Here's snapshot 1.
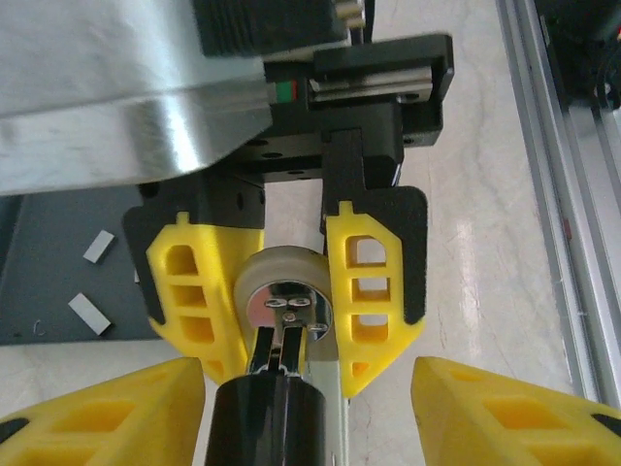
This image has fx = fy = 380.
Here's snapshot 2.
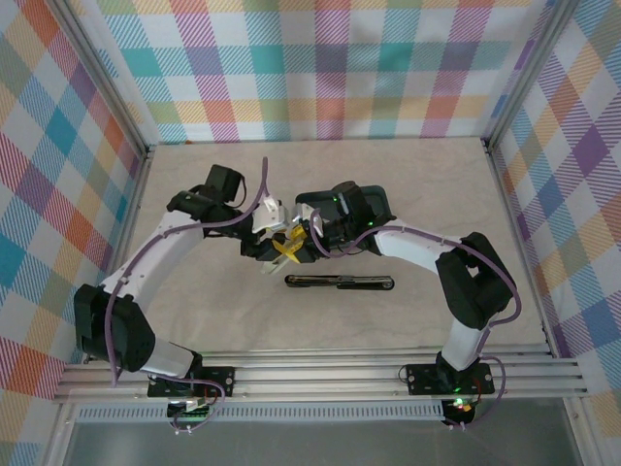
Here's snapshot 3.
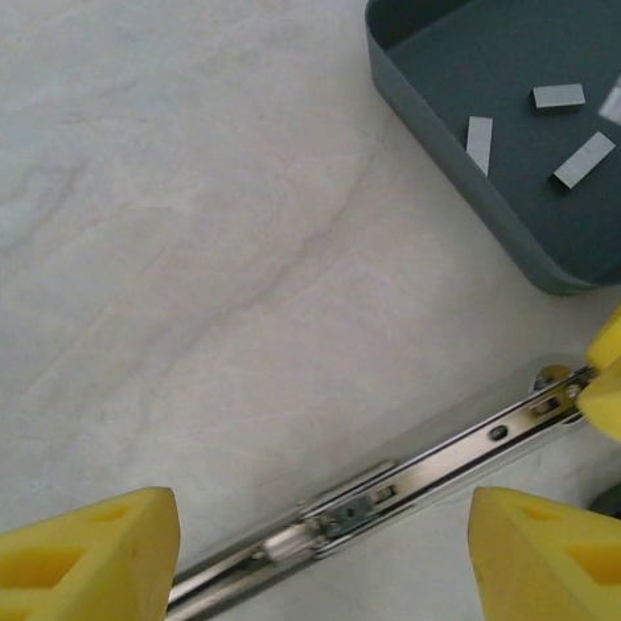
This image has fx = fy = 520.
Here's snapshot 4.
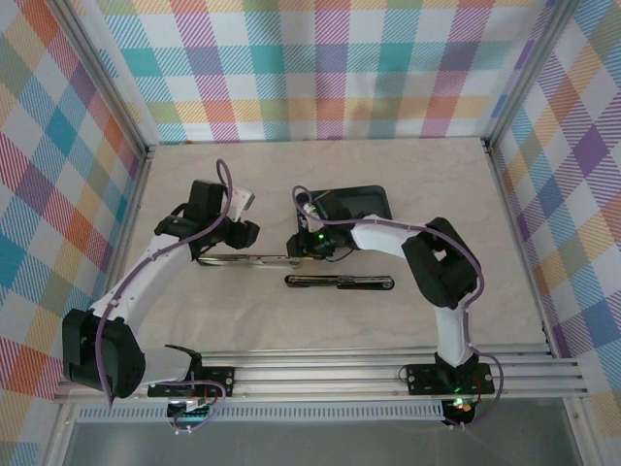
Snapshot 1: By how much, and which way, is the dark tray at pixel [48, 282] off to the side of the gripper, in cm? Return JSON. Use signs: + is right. {"right_cm": -20.5}
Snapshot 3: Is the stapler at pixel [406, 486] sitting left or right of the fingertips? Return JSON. {"result": "right"}
